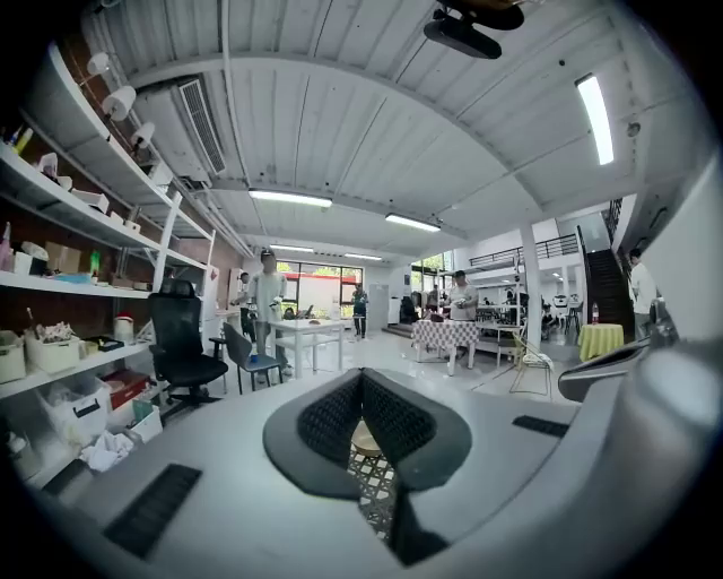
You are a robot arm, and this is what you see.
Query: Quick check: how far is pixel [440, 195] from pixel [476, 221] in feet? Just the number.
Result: 4.5
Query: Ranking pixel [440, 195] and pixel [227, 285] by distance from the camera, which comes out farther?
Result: pixel [227, 285]
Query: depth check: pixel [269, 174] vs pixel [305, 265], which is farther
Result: pixel [305, 265]
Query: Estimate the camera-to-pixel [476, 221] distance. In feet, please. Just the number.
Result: 10.5
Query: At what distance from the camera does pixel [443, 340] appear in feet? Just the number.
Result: 7.4
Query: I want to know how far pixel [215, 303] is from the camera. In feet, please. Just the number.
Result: 7.4
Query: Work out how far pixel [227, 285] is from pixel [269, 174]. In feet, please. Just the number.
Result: 10.8
